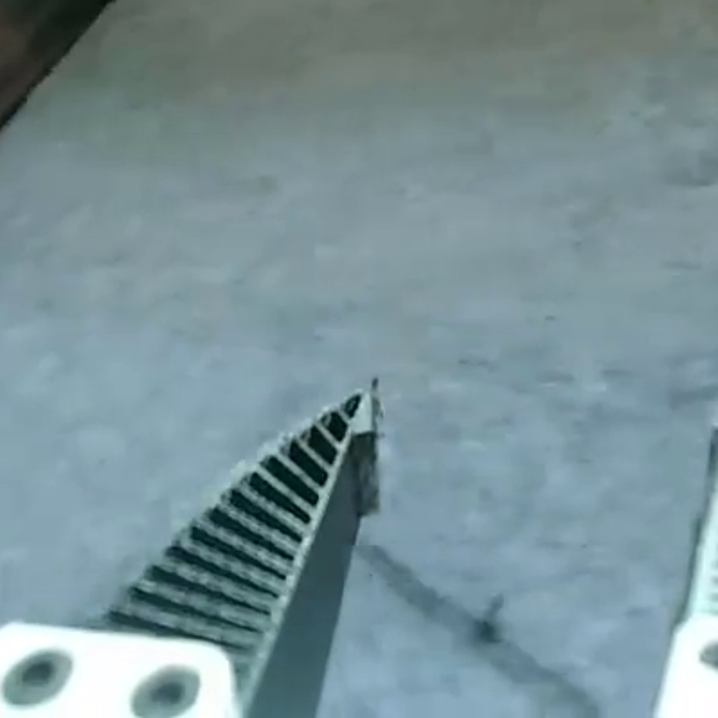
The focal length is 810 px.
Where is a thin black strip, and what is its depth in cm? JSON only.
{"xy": [438, 600], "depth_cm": 22.9}
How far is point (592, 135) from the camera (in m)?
0.32
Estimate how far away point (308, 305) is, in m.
0.32
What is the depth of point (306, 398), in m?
0.29
